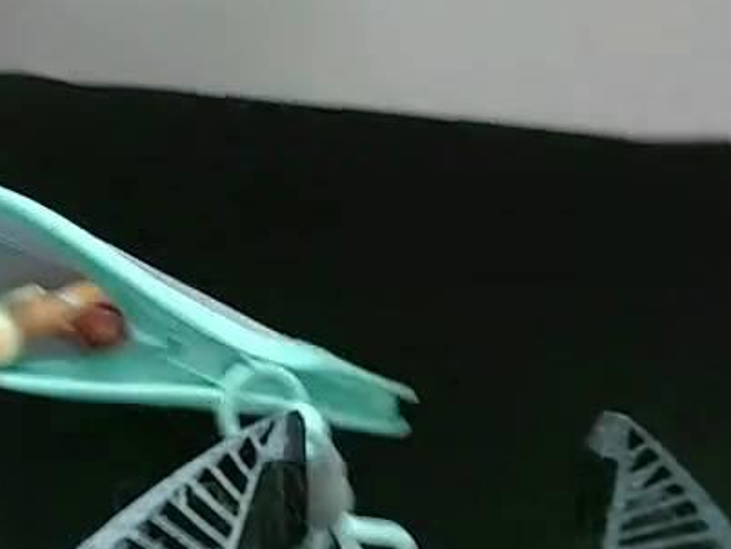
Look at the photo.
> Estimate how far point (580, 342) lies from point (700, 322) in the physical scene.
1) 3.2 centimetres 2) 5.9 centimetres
2
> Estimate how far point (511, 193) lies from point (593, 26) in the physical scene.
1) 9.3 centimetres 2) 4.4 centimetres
1
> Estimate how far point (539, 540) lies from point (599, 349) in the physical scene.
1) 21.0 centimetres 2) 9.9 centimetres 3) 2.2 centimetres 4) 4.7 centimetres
2
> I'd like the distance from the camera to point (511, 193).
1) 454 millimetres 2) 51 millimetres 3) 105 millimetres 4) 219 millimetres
1
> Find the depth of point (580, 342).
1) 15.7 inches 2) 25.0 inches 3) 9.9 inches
1
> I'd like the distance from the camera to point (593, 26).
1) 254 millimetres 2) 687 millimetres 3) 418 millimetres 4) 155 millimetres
3
